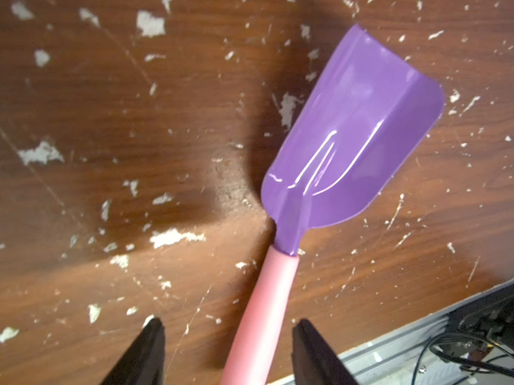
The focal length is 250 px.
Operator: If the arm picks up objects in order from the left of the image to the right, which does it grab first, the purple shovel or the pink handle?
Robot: the pink handle
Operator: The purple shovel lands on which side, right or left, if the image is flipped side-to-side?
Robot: left
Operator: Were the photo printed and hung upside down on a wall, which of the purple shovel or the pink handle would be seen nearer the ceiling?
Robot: the pink handle
